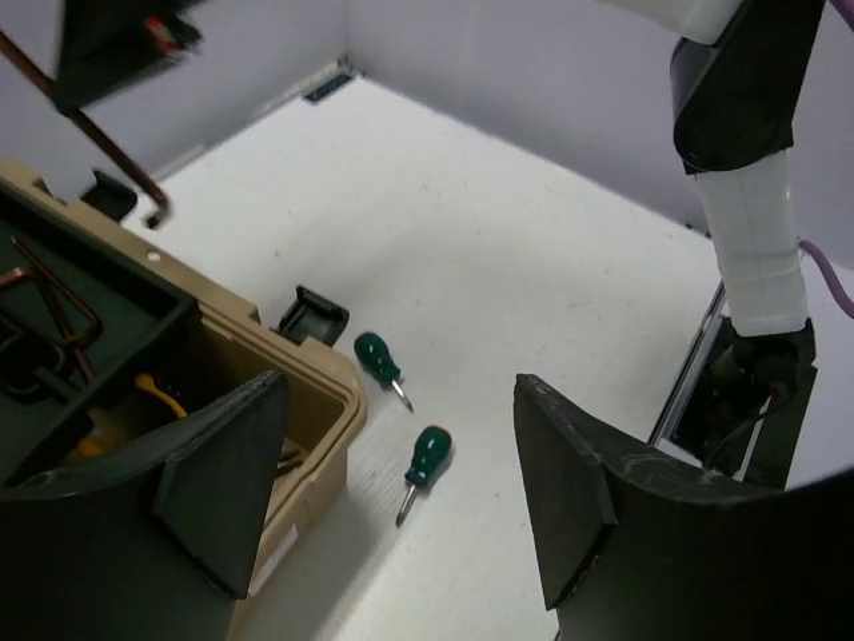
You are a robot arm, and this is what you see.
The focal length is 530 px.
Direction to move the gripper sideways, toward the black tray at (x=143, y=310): left.
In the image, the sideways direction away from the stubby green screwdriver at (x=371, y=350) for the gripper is right.
